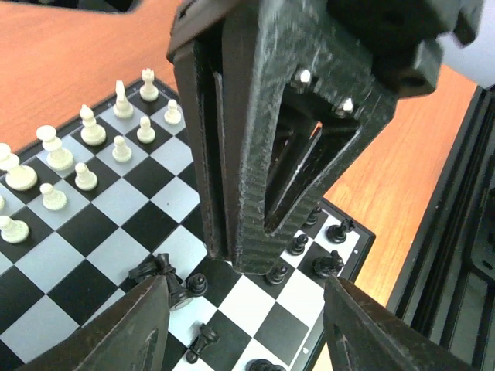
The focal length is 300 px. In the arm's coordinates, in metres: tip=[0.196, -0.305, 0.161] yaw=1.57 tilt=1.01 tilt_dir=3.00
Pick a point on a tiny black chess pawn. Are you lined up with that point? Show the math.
Tiny black chess pawn: pixel (206, 338)
Going straight down, the gripper lands at: (204, 336)
Offset right in the image ~ 0.002 m
Offset up in the image ~ -0.001 m
Image right, in the arm's axes = (cos(yaw), sin(yaw)) = (cos(1.57), sin(1.57)) = (0.001, 1.000)
Image up, in the arm's axes = (-sin(yaw), cos(yaw)) = (-1.000, 0.001)
Move = offset right * image right + offset up * image up = 0.002 * (0.001, 1.000) + (-0.001) * (-1.000, 0.001) = (0.001, 0.002) m
New position = tip + move = (0.196, -0.305) + (0.001, 0.002) = (0.197, -0.303) m
Length of the move = sqrt(0.001**2 + 0.002**2) = 0.002 m
Lined up (within 0.02 m)? 0.002 < 0.02, so yes
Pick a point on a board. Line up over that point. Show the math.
Board: pixel (63, 276)
Going straight down, the gripper lands at: (204, 336)
Offset right in the image ~ -0.099 m
Offset up in the image ~ 0.034 m
Image right, in the arm's axes = (cos(yaw), sin(yaw)) = (cos(1.57), sin(1.57)) = (0.001, 1.000)
Image up, in the arm's axes = (-sin(yaw), cos(yaw)) = (-1.000, 0.001)
Move = offset right * image right + offset up * image up = -0.099 * (0.001, 1.000) + 0.034 * (-1.000, 0.001) = (-0.034, -0.099) m
New position = tip + move = (0.196, -0.305) + (-0.034, -0.099) = (0.162, -0.404) m
Length of the move = sqrt((-0.034)**2 + (-0.099)**2) = 0.105 m
Lined up before the move (within 0.02 m)? 0.105 >= 0.02, so no
